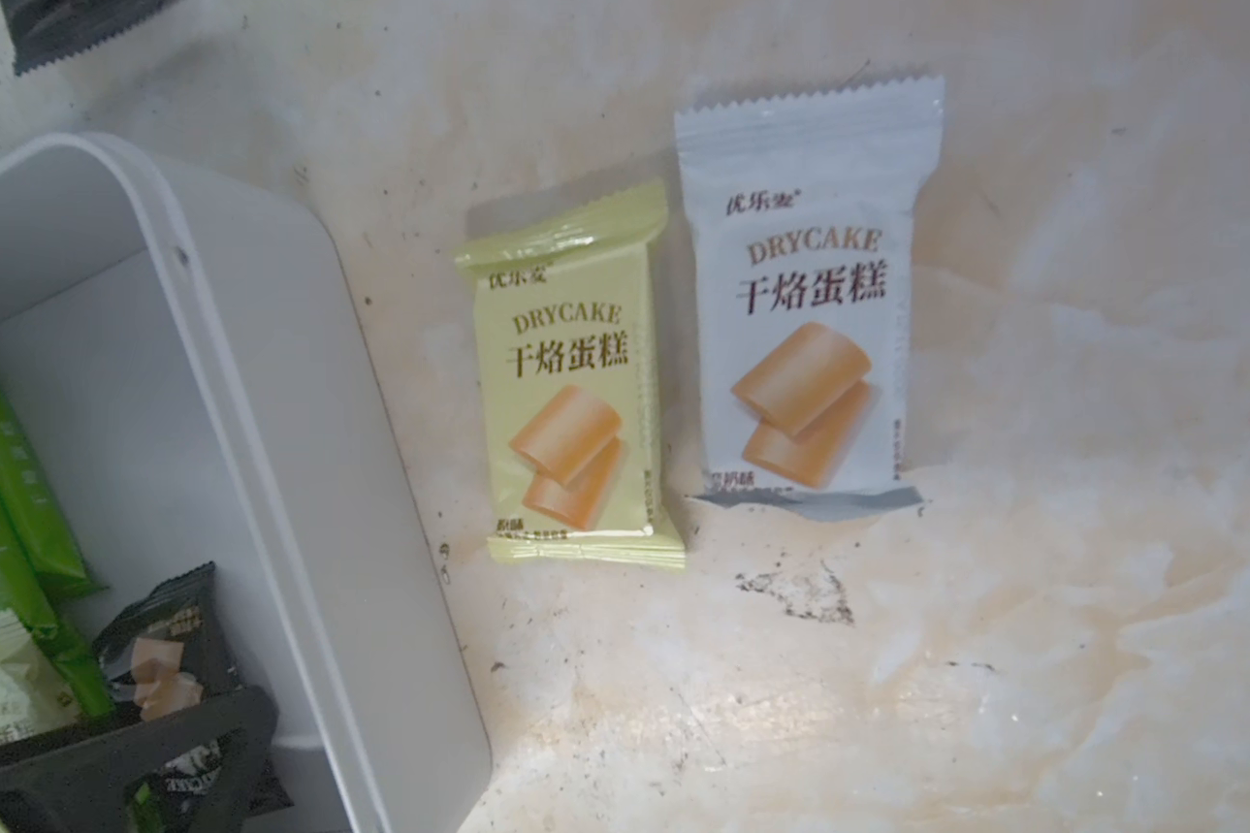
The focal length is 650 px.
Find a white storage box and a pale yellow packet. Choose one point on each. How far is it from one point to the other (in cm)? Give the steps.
White storage box: pixel (253, 412), depth ≈ 14.2 cm
Pale yellow packet: pixel (573, 378), depth ≈ 15.9 cm
Offset across the image ≈ 7.0 cm
Depth offset = 15.9 - 14.2 = 1.7 cm
Straight-line distance = sqrt(offset across the image^2 + depth offset^2) = sqrt(7.0^2 + 1.7^2) = 7.2 cm
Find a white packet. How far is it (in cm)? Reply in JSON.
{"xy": [806, 301], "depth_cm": 14.2}
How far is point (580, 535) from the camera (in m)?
0.166
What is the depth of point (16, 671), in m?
0.203
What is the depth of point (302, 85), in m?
0.175
